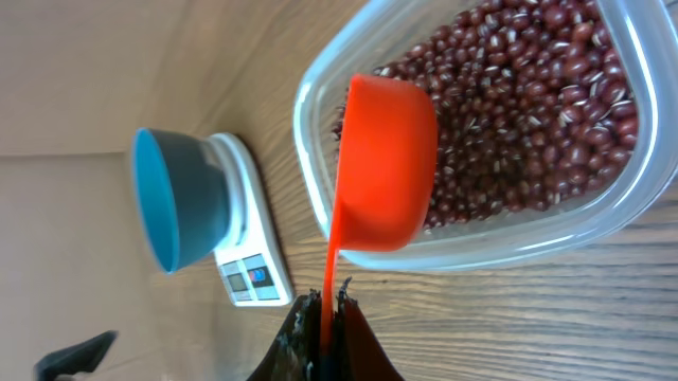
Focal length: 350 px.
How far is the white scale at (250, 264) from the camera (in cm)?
41.6
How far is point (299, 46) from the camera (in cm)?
31.2
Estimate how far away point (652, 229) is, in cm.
14.4
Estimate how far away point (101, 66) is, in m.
0.598
